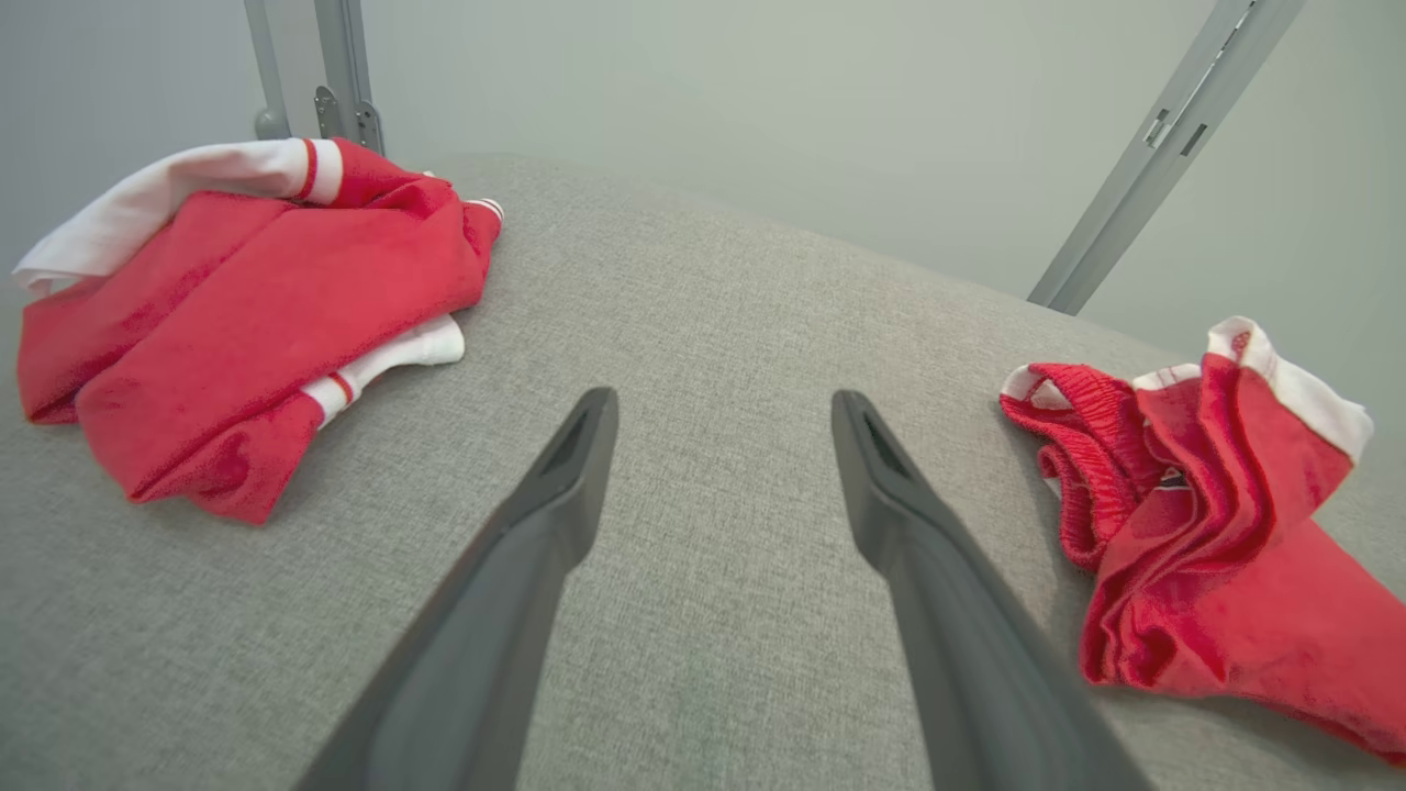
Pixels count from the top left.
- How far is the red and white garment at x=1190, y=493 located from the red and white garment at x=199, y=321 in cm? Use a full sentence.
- Measured in 3D, the distance from the red and white garment at x=1190, y=493 to the red and white garment at x=199, y=321 is 32.2 centimetres.
